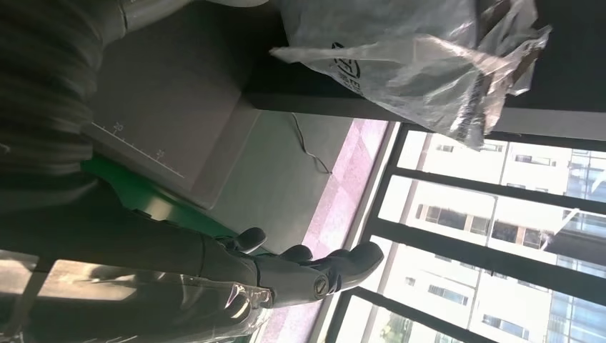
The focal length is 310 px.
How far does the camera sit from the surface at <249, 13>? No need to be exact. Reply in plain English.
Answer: About 33 cm.
